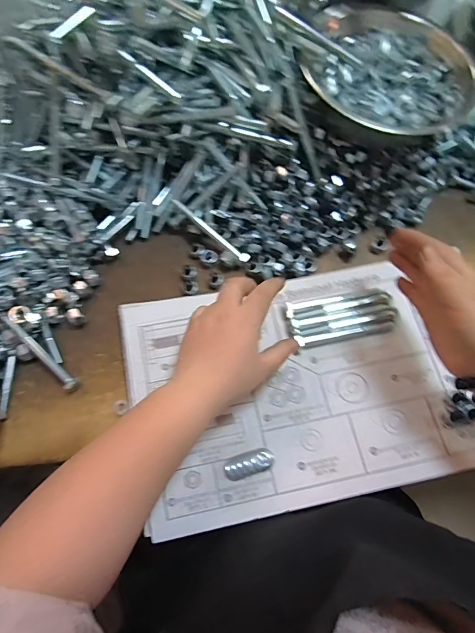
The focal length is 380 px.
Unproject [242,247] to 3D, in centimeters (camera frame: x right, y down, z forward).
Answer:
(0.5, -7.7, 44.0)

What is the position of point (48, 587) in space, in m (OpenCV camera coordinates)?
(-0.118, 0.169, 0.222)

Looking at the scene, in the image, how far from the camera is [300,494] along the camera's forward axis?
1.100ft

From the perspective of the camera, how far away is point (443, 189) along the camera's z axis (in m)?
0.490

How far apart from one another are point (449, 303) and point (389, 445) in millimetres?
149

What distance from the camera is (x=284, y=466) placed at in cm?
34.7

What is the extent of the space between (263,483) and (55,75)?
0.438 meters

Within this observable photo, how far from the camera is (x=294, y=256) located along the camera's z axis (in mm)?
439

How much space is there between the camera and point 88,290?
42.6 centimetres

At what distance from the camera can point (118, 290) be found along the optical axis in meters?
0.428

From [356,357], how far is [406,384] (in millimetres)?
54

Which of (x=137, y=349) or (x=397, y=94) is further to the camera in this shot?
(x=397, y=94)

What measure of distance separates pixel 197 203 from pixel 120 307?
0.498 ft

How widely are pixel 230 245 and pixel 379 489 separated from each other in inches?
11.47

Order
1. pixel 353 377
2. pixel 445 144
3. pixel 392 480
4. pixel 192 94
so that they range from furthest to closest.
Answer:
pixel 445 144 → pixel 192 94 → pixel 353 377 → pixel 392 480

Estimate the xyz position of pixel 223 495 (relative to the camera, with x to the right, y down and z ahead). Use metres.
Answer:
(-0.013, 0.164, 0.335)

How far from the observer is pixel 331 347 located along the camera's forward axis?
0.395 m

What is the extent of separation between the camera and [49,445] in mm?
362

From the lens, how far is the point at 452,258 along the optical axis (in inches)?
11.99

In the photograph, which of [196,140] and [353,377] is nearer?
[353,377]

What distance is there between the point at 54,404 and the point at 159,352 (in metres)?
0.121

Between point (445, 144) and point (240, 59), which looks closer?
point (240, 59)

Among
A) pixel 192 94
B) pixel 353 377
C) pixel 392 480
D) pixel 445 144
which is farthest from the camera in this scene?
pixel 445 144
